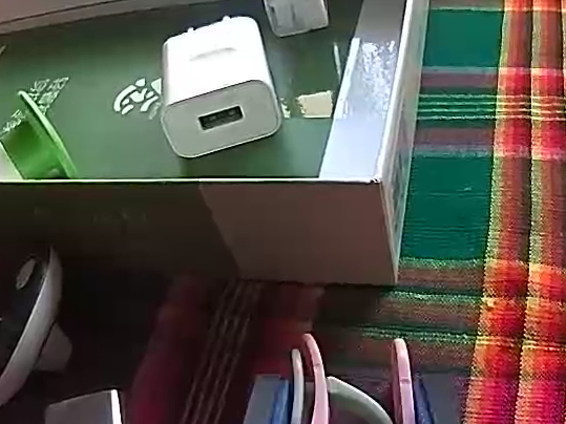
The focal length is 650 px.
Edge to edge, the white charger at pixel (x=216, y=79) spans 3 centimeters.
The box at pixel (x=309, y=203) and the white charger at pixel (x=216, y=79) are 7 centimeters apart.
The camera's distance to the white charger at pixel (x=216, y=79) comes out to 18 centimeters.
